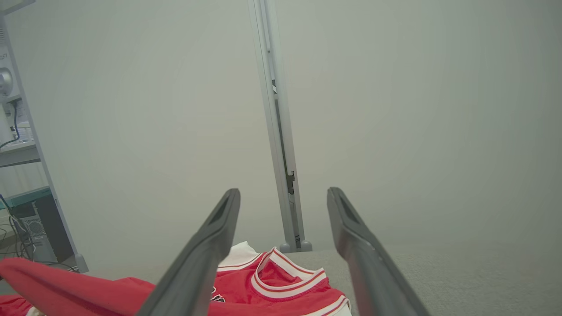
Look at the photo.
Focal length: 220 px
sensor-to-surface at [202, 151] distance (metres):
0.719
farther from viewpoint the surface at [459, 164] vs the surface at [444, 256]:
surface at [459, 164]
lens-to-surface at [109, 56] distance (metres):
0.682
line length the surface at [327, 111] to the surface at [459, 164] (metres):
0.406
distance camera to the surface at [384, 206] (metres):
0.664
lens-to-surface at [327, 111] distance (metres):
0.654
Euclidean distance the surface at [202, 151] to the surface at [384, 206] (metres):
0.609
the surface at [259, 75] distance from viewpoint (metres):
0.662
